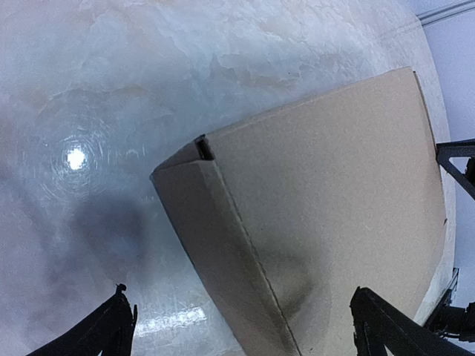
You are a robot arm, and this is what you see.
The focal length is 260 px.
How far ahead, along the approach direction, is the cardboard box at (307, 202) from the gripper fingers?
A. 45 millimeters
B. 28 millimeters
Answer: B.
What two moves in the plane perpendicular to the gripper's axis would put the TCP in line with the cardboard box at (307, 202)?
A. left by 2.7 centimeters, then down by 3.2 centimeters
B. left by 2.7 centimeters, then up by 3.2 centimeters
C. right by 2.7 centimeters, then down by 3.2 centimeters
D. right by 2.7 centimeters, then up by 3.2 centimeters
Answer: D.
